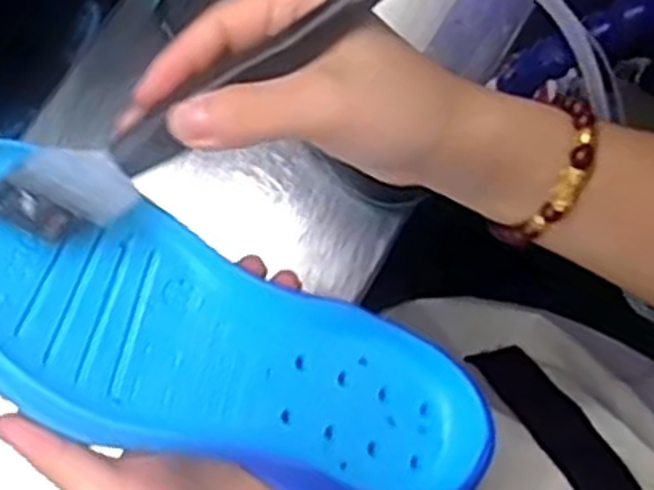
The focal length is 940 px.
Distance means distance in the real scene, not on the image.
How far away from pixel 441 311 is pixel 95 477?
0.315 m

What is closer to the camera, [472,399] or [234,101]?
[234,101]

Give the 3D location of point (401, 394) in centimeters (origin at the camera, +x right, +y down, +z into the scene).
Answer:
(2.9, 6.0, 38.6)

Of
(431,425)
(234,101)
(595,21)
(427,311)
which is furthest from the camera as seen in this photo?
(427,311)

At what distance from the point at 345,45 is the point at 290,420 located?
0.471ft

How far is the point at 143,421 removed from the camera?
33.2 centimetres

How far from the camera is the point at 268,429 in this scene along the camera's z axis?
35.4 cm

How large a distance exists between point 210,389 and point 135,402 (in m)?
0.029

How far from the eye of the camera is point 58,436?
0.328 metres

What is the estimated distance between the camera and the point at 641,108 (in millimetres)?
647

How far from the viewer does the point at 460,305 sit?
0.603m

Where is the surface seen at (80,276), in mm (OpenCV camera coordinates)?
(-90, 12, 339)

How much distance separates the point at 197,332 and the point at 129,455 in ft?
0.168

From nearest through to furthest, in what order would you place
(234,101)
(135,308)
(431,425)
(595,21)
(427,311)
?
(234,101) → (135,308) → (431,425) → (595,21) → (427,311)

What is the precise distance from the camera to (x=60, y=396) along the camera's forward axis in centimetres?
31.6

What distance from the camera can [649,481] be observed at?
0.444 m

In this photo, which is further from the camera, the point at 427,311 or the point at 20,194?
the point at 427,311

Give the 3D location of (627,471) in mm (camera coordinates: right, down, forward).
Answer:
(137, 103, 451)

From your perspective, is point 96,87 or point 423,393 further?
point 96,87

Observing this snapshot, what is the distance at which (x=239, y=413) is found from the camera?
351 millimetres

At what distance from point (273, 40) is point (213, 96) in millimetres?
31

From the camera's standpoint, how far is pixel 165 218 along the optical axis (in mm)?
356

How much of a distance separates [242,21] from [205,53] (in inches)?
0.66
